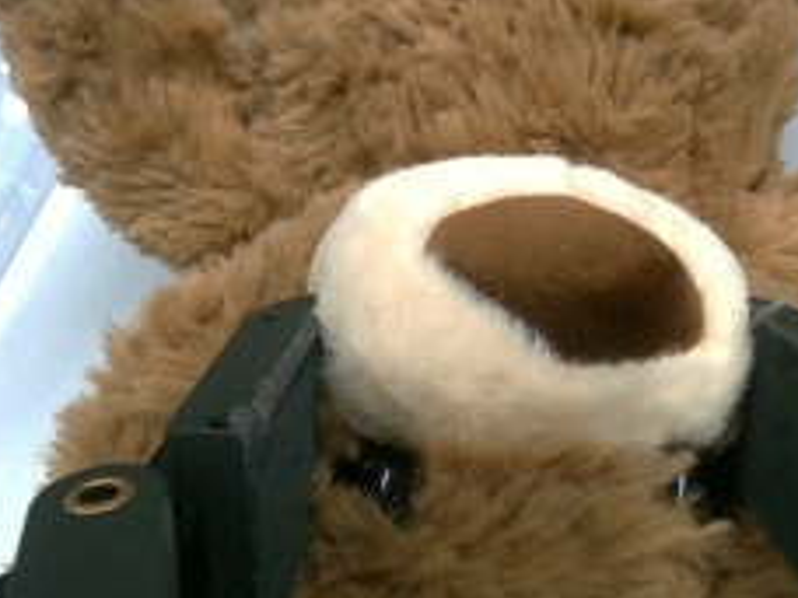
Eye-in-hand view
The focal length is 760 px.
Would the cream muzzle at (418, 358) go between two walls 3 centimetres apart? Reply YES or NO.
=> NO
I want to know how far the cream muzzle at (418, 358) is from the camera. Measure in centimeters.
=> Maybe 8.8 centimetres.
